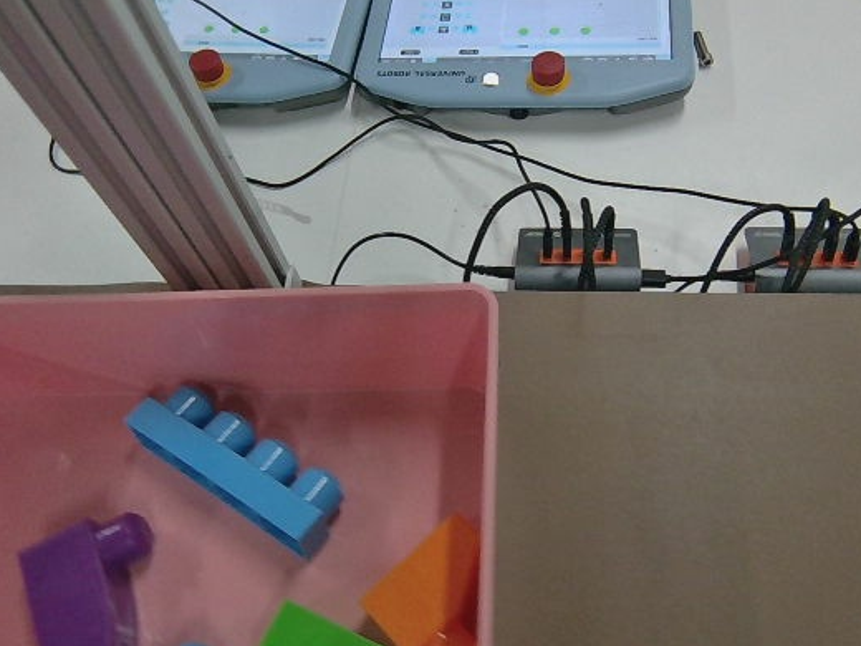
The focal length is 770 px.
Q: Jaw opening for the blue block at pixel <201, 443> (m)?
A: 0.037
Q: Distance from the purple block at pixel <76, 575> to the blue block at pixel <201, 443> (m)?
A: 0.086
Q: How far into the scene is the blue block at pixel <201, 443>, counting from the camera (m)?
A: 0.411
